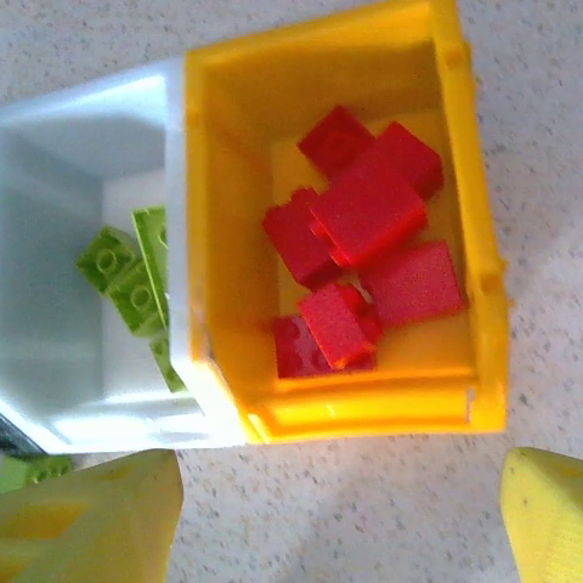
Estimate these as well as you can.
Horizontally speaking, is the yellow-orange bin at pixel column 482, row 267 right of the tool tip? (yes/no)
Yes.
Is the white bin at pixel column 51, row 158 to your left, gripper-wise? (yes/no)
Yes.
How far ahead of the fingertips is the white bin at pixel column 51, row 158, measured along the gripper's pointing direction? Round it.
21 cm.
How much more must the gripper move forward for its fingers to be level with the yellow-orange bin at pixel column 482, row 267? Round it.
9 cm.
